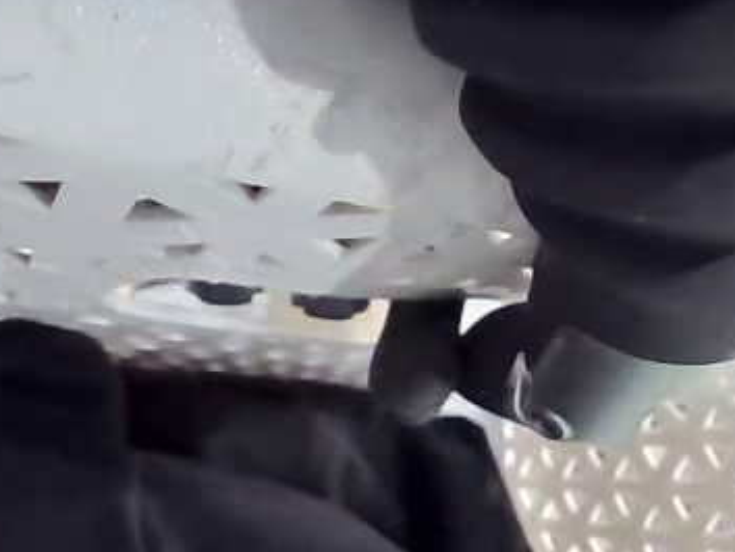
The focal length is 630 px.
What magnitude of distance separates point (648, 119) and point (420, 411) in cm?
7.4

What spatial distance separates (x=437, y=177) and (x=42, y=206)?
49 millimetres

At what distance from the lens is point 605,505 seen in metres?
0.194

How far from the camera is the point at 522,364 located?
102 mm

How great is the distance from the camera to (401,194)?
8.2cm

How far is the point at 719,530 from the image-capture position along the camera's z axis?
0.571 ft

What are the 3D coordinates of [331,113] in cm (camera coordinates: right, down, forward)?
(-0.4, -1.7, 6.8)

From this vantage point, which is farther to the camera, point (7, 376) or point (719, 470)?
point (719, 470)

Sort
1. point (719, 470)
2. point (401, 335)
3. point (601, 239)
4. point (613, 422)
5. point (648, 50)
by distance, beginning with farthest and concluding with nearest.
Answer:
point (719, 470) → point (401, 335) → point (613, 422) → point (601, 239) → point (648, 50)

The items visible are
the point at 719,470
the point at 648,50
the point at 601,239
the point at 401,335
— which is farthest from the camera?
the point at 719,470

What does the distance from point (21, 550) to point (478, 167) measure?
0.092 meters

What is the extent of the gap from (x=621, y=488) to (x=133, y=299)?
157mm

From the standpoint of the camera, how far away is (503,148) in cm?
6.9

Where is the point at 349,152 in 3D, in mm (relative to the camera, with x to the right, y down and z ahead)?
(-2, -14, 74)

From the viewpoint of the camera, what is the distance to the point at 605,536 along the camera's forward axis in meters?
0.192

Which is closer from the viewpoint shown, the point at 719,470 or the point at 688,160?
the point at 688,160

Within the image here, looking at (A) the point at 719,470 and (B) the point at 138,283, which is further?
(A) the point at 719,470

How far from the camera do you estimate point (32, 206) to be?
7.6cm

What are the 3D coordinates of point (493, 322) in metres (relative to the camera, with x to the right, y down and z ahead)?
(0.022, 0.008, 0.113)

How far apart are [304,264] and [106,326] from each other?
0.048m

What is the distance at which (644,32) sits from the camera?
0.164 feet

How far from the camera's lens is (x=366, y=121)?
7.0 centimetres

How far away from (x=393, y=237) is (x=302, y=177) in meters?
0.021
